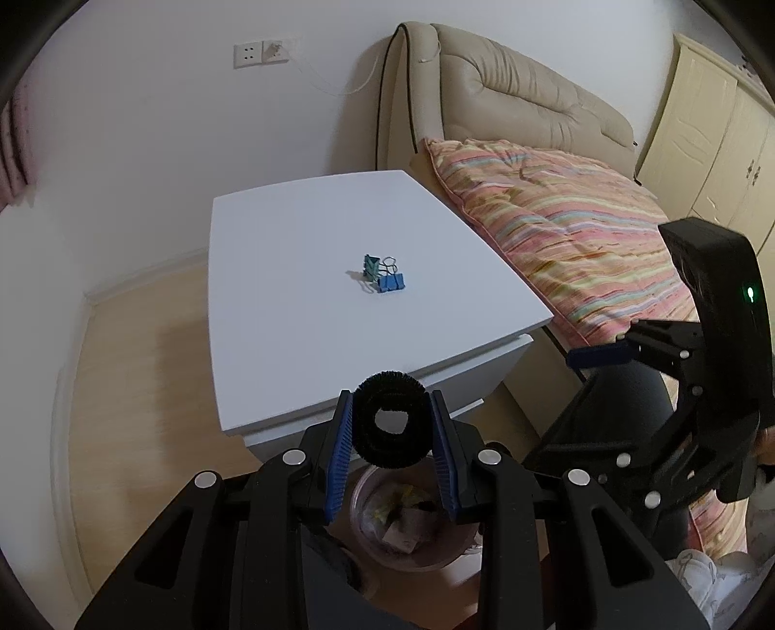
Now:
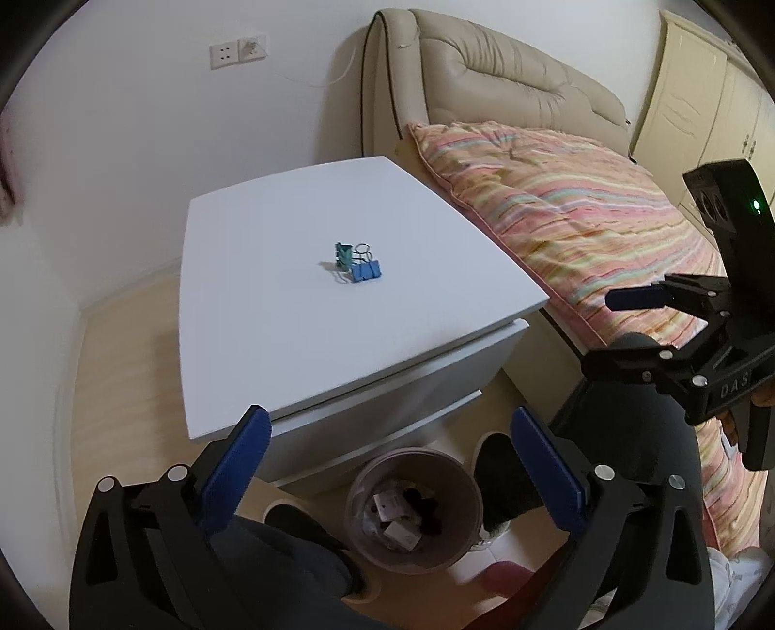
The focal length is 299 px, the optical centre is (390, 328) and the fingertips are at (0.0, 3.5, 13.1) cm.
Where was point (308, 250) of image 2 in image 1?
[335, 259]
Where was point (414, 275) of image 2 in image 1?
[435, 290]
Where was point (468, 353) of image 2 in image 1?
[476, 363]
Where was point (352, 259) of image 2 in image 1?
[379, 271]
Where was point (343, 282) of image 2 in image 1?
[369, 292]
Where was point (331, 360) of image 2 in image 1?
[359, 363]
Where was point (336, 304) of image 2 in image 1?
[362, 313]
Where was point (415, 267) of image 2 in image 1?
[435, 282]
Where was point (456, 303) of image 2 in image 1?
[471, 318]
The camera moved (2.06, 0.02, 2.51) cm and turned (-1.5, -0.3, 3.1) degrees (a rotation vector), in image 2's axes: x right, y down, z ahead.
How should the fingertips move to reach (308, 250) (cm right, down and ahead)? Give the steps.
In image 1: (335, 259)
Lens distortion: too large to triangulate
Depth by eye: about 29.2 cm
Right of the camera: about -8.5 cm
Down from the camera: about -8.0 cm
Offset = (right, down, depth) - fingertips = (-8.5, -8.0, 29.2) - (0.0, 3.5, 13.1) = (-8.5, -11.5, 16.1) cm
If I closed now, would that point be between the fingertips? no
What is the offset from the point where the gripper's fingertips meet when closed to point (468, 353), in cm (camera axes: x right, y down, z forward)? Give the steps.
In image 1: (476, 363)
Lens distortion: too large to triangulate
Depth by eye: about 28.5 cm
Right of the camera: about 7.6 cm
Down from the camera: about 2.4 cm
Offset = (right, down, depth) - fingertips = (7.6, 2.4, 28.5) - (0.0, 3.5, 13.1) = (7.6, -1.1, 15.4) cm
If I closed now, would that point be between the fingertips? no
